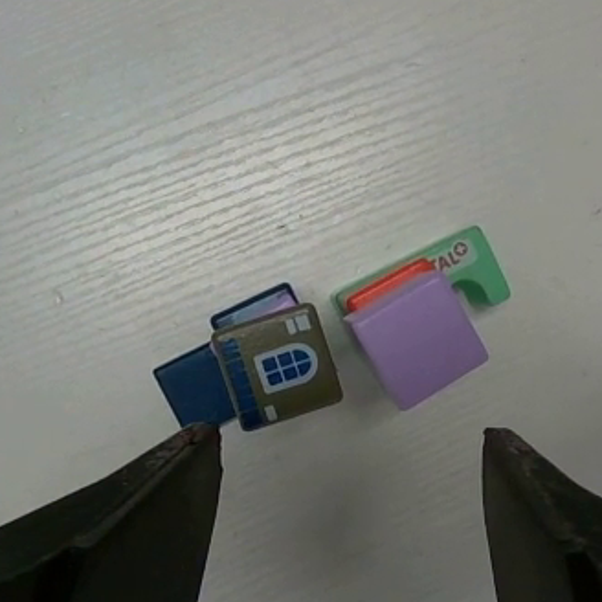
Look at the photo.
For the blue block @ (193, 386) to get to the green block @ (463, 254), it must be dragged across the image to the right.
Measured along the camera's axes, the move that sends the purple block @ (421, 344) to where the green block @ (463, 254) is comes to 0.019 meters right, 0.034 meters up and 0.060 meters forward.
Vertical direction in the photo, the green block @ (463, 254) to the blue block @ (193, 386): down.
